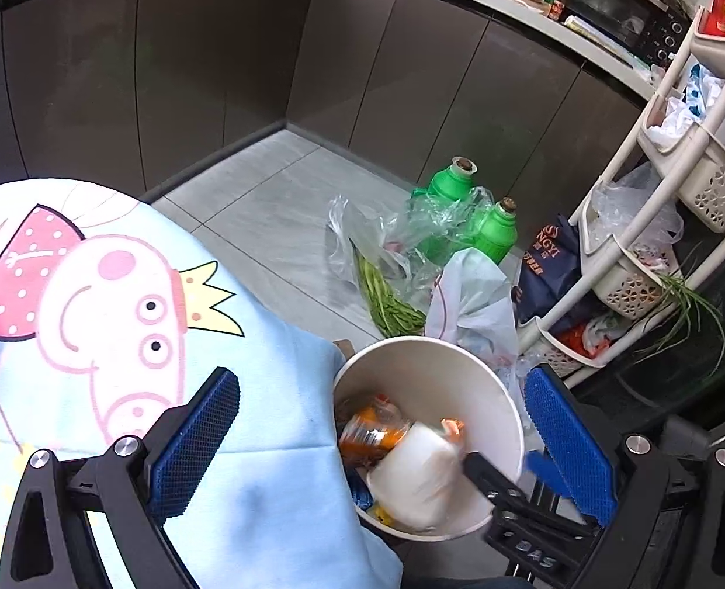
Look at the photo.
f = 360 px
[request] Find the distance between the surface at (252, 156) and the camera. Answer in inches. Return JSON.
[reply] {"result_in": 48.2}
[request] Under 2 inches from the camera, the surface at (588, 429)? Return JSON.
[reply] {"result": false}
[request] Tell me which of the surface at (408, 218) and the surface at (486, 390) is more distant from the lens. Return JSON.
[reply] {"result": "surface at (408, 218)"}
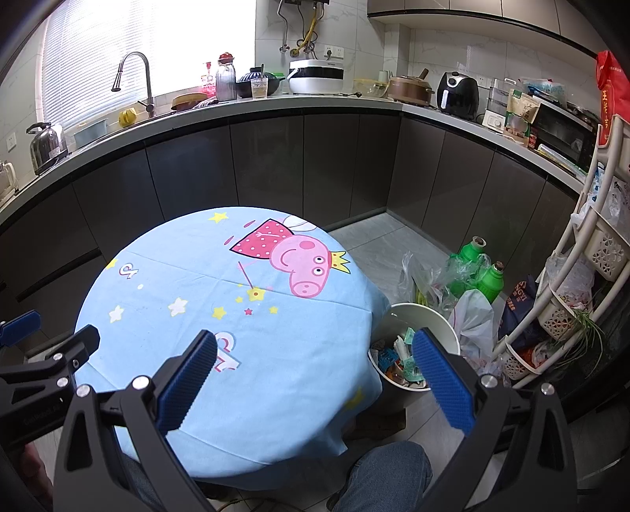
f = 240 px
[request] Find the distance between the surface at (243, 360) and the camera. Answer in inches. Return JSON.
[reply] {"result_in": 11.3}
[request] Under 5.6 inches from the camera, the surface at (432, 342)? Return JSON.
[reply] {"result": true}
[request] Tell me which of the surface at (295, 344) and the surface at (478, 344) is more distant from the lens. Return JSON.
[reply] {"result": "surface at (478, 344)"}
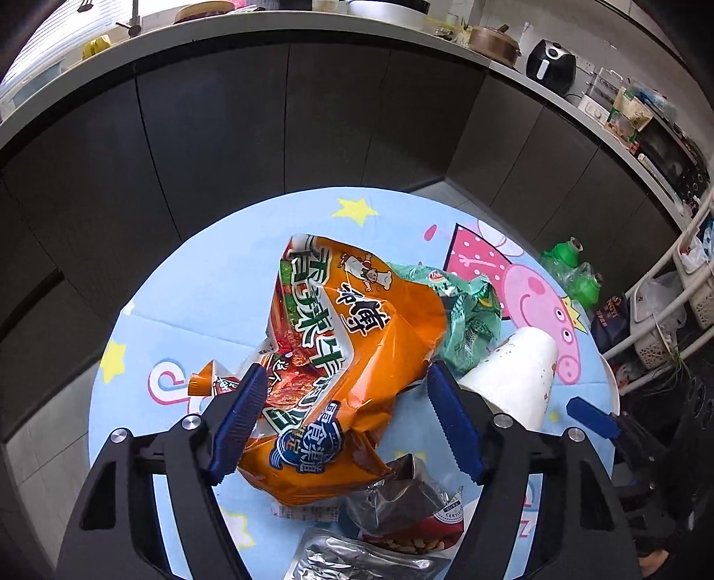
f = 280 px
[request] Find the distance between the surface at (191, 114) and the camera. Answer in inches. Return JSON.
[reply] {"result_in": 15.7}
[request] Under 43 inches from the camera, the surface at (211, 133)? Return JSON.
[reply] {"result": true}
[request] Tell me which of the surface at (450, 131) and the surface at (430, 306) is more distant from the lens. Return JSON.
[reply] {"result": "surface at (450, 131)"}
